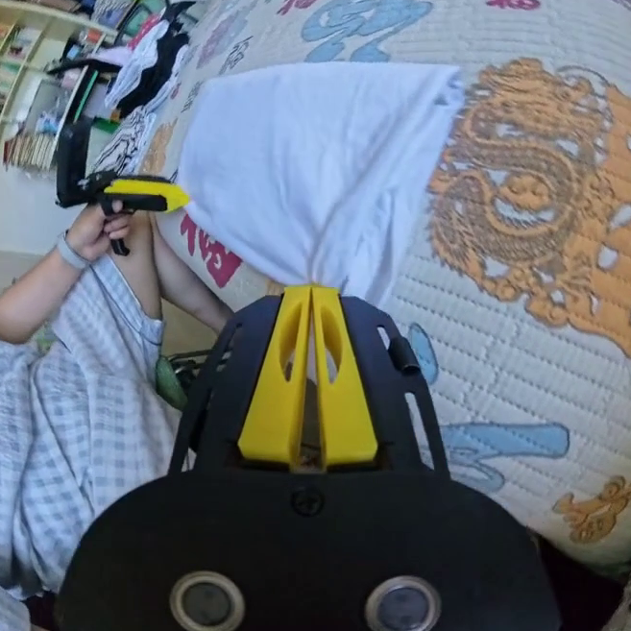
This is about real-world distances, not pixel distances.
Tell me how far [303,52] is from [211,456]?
0.33 metres

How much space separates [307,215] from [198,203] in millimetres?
149

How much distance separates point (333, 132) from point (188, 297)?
0.46m

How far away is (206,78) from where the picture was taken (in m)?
0.32

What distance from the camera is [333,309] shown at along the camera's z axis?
10.4cm

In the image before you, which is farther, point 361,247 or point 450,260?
point 361,247

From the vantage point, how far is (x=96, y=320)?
309 mm

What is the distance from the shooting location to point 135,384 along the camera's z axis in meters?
0.27

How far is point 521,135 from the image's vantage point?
0.318 feet

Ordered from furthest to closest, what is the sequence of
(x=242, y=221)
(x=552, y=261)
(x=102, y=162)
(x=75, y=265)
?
(x=102, y=162) > (x=75, y=265) > (x=242, y=221) > (x=552, y=261)

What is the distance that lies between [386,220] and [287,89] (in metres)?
0.14

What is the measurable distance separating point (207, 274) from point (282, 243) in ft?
0.48

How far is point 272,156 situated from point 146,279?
1.152ft

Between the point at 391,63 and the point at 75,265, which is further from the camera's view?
the point at 75,265

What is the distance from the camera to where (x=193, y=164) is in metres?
0.25

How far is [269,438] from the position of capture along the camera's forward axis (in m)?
0.06

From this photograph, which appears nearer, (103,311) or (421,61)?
(421,61)

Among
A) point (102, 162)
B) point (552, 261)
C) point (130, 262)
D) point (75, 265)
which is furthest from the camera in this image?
point (102, 162)

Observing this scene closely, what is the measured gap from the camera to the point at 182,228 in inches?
12.67

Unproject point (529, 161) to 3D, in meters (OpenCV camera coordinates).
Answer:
(0.111, -0.076, 0.097)

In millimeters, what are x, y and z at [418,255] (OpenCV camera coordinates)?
(56, -32, 139)

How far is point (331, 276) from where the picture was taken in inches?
6.20

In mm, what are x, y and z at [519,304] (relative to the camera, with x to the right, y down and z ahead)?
(97, -3, 107)
